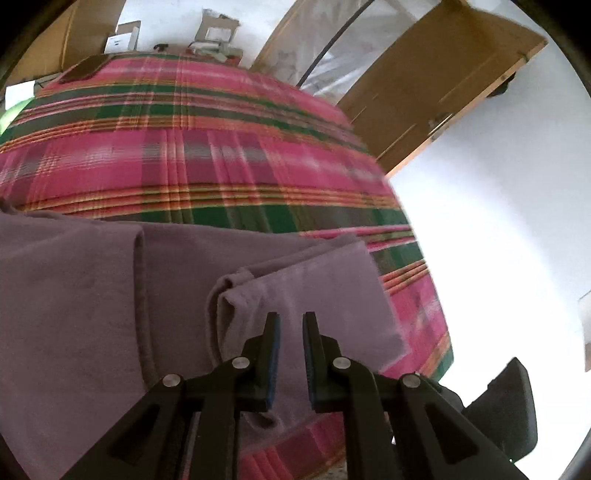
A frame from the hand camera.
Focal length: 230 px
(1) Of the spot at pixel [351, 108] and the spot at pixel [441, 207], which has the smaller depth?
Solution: the spot at pixel [441, 207]
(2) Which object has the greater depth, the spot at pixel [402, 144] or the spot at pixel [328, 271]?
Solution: the spot at pixel [402, 144]
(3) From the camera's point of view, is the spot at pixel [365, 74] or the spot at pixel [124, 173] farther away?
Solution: the spot at pixel [365, 74]
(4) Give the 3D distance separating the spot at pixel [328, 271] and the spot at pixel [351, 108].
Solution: 177.1 cm
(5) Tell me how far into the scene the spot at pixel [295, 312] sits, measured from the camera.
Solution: 16.2 cm
